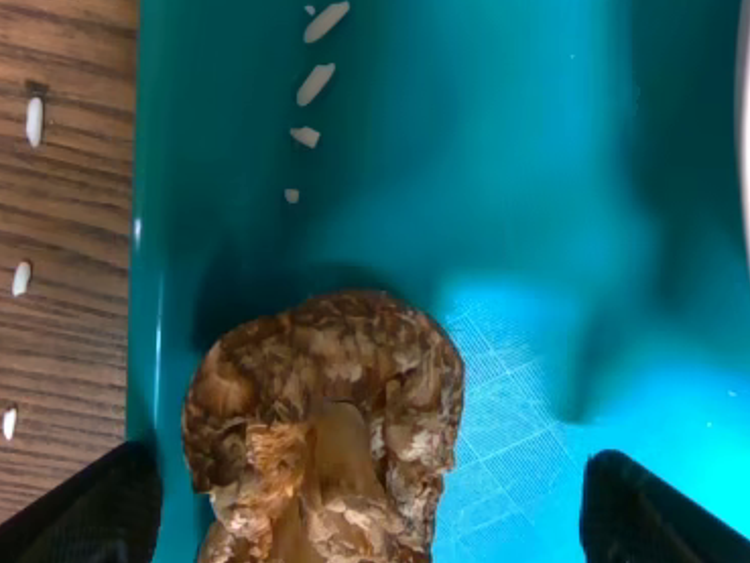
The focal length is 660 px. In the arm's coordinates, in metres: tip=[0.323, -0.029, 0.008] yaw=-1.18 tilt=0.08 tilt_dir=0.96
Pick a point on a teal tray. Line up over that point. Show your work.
Teal tray: at (515, 181)
Spot straight below the gripper: (367, 477)
Gap right in the image ≈ 0.020 m
Gap up in the image ≈ 0.040 m
Image right, in the arm's axes = (cos(yaw), sin(yaw)) = (cos(-1.18), sin(-1.18)) = (0.381, -0.925)
Image up, in the arm's axes = (-sin(yaw), cos(yaw)) = (0.925, 0.381)
Move = gap right × image right + gap up × image up = 0.020 × (0.381, -0.925) + 0.040 × (0.925, 0.381) = (0.045, -0.003) m
Goal = tip + move = (0.323, -0.029) + (0.045, -0.003) = (0.368, -0.032) m
Distance to move = √(0.045² + (-0.003)²) = 0.045 m
Lined up already (within 0.02 m)? 0.045 ≥ 0.02, so no
